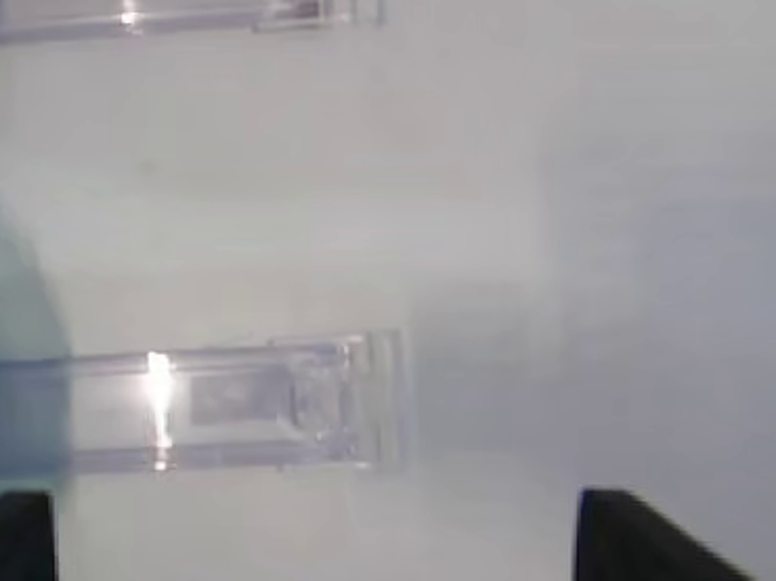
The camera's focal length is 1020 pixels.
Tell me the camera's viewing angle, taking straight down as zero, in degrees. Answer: 1
